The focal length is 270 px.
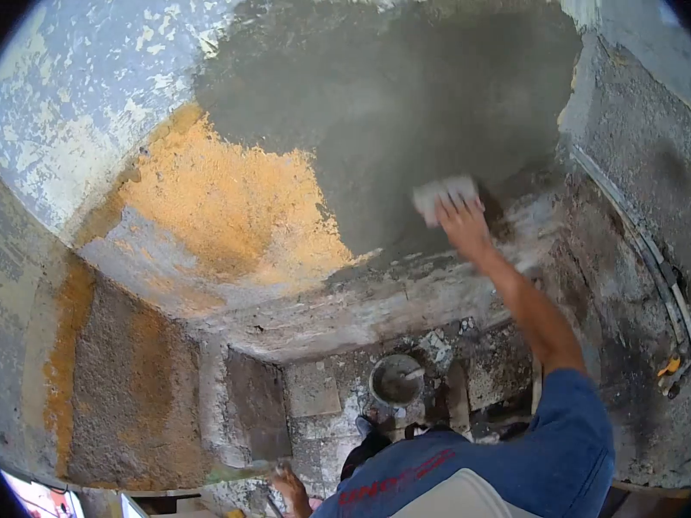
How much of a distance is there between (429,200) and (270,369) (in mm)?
1386

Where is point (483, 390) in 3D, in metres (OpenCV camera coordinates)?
(0.731, 0.705, 1.158)

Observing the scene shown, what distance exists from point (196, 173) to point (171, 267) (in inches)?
16.03

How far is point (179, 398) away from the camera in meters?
0.88

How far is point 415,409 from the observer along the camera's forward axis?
124.8 cm

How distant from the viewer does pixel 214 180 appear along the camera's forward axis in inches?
20.98

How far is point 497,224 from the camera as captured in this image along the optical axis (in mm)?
787

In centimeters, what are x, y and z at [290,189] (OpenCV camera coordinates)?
(-12.8, -16.1, 59.4)

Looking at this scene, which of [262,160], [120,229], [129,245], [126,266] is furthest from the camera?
[126,266]

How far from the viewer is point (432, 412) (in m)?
1.21

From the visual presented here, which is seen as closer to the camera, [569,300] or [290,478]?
[290,478]

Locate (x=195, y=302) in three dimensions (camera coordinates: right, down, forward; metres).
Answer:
(-0.612, 0.173, 0.955)

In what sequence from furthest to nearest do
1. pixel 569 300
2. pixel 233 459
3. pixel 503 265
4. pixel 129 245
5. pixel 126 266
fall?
pixel 233 459 → pixel 569 300 → pixel 126 266 → pixel 129 245 → pixel 503 265

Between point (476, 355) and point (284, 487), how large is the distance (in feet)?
3.91

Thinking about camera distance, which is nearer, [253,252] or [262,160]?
[262,160]

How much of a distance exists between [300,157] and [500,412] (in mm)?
1493

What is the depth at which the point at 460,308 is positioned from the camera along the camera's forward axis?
1.25m

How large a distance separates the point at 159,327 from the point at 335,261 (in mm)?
844

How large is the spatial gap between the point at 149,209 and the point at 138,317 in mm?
572

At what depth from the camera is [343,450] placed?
49.40 inches

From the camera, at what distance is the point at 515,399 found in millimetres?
1079

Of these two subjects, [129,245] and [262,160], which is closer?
[262,160]

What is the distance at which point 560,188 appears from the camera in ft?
2.22
